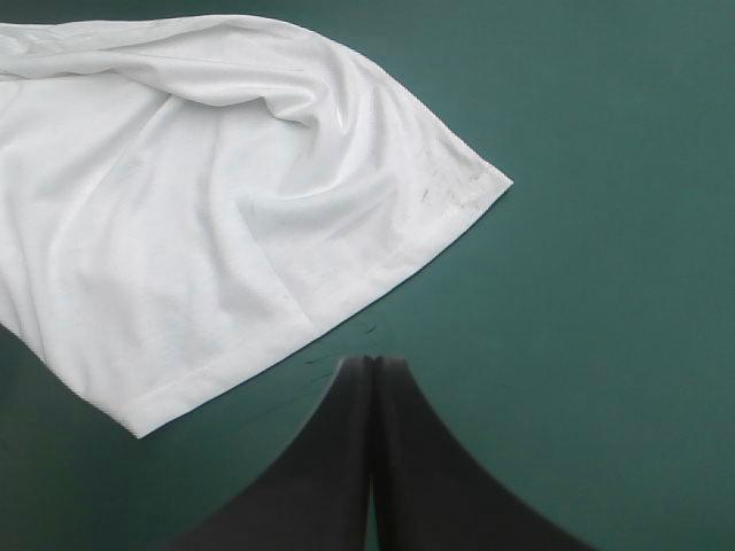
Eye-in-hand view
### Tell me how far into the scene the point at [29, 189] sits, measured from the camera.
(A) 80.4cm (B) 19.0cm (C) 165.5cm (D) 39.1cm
(D) 39.1cm

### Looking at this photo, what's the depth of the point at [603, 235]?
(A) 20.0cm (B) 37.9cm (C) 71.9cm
(B) 37.9cm

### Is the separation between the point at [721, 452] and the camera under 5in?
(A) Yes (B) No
(B) No

